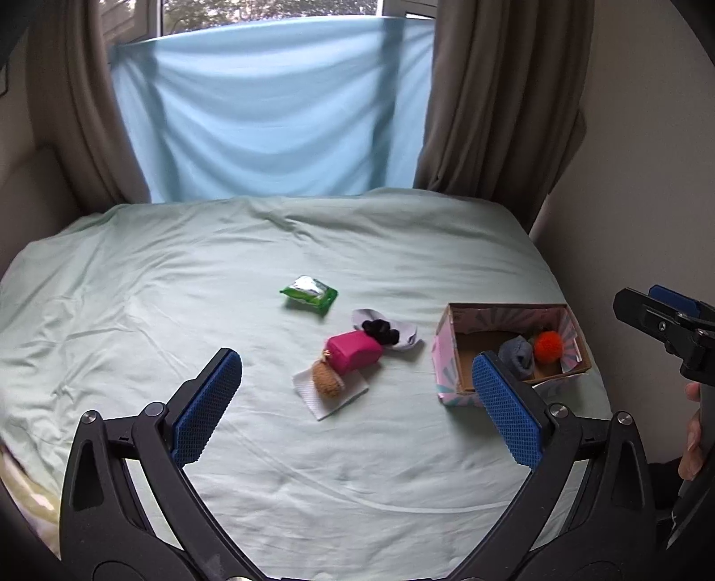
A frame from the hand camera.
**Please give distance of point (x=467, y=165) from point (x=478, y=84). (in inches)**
I get 11.6 in.

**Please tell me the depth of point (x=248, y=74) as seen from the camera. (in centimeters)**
71.7 cm, roughly.

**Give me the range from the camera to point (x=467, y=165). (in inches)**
That's 32.3 in.

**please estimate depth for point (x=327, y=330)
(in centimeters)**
Point (x=327, y=330) sits about 55.4 cm away.

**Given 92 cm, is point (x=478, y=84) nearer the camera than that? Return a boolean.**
true

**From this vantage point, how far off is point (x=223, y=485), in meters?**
It's about 0.317 m away.

